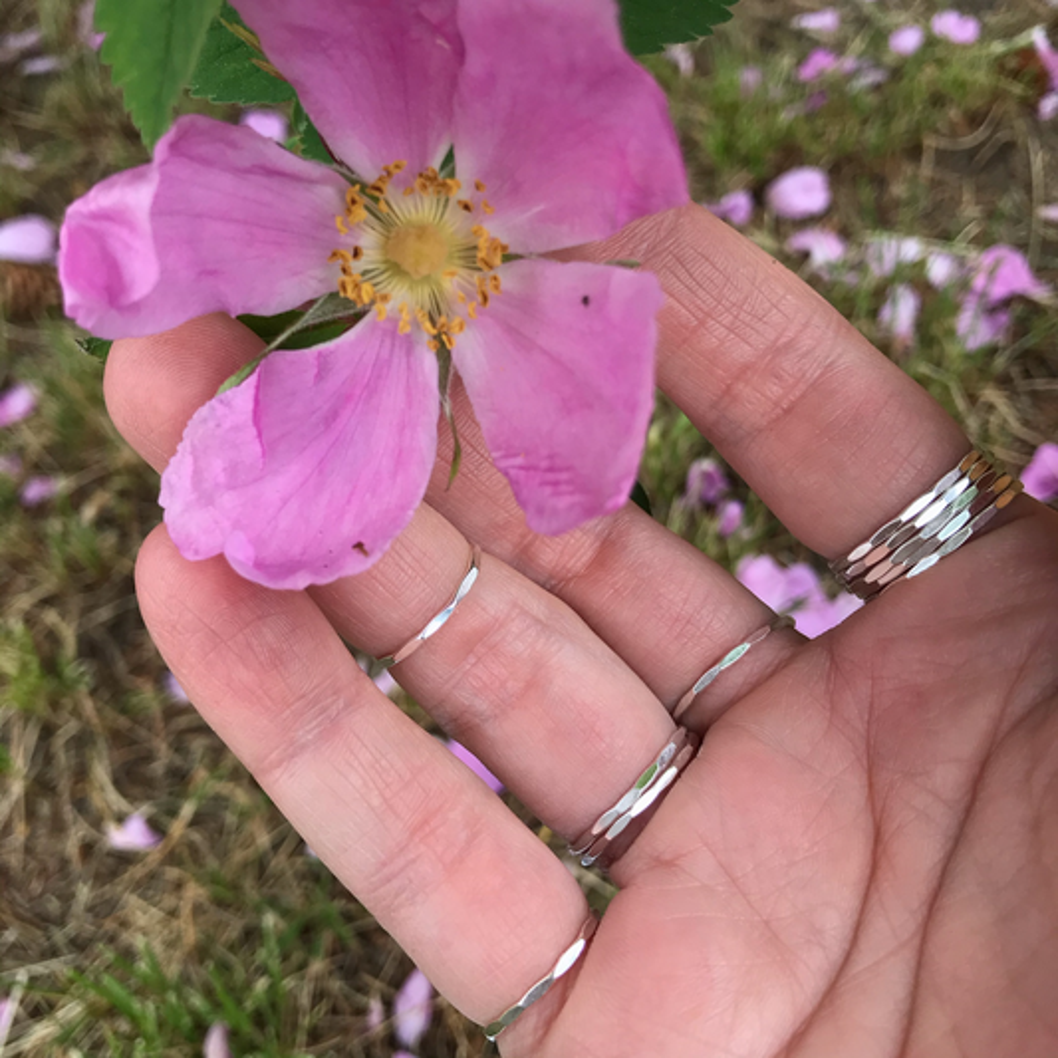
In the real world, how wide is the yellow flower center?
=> It's about 1.6 cm across.
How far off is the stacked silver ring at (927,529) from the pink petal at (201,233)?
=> 8.5 cm
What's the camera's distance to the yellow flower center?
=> 15.0 cm or so.
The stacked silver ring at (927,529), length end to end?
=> Best guess, 2.2 cm.
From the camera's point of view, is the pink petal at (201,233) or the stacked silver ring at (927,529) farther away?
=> That's the stacked silver ring.
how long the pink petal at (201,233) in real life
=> Somewhere around 2.5 cm.
